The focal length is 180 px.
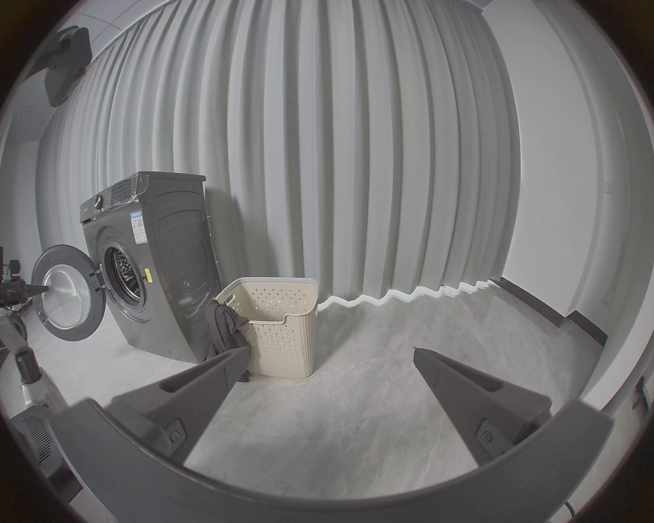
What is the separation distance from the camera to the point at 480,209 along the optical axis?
100.4 cm

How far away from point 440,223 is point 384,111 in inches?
30.34

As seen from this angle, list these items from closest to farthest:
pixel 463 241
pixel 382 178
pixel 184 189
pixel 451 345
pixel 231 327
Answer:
pixel 231 327, pixel 184 189, pixel 451 345, pixel 382 178, pixel 463 241

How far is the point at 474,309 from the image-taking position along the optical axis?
101.1 cm

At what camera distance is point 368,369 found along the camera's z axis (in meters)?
0.697

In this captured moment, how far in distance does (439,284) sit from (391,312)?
1.545 ft

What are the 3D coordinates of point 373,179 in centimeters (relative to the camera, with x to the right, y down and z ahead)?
(26.9, -47.9, 96.1)

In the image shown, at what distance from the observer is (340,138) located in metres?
0.868

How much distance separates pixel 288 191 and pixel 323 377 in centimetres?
92.8

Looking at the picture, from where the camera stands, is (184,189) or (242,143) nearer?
(184,189)

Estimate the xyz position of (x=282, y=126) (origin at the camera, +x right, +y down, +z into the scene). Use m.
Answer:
(-0.236, -0.711, 0.780)

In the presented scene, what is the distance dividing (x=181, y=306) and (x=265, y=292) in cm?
37.4

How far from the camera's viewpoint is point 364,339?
0.867 metres

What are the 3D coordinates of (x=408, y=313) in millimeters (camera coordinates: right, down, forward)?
(520, 336, 1050)

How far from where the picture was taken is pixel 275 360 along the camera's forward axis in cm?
61.7

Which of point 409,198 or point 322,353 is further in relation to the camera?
point 409,198

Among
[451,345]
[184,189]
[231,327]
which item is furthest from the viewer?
[451,345]

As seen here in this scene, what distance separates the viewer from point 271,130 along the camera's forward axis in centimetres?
82.1

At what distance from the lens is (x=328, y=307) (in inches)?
45.48

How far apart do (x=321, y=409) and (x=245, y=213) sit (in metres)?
1.010

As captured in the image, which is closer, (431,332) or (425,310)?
(431,332)

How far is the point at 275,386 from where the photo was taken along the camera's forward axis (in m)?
0.618

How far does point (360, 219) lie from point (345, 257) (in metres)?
0.245
